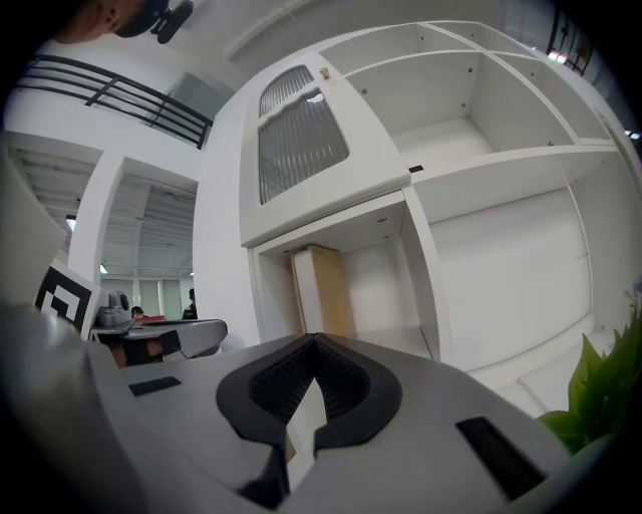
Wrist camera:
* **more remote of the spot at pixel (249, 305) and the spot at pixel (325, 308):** The spot at pixel (249, 305).
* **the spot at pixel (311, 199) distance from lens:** 20.5 cm.
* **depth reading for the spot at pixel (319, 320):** 24.4 cm.
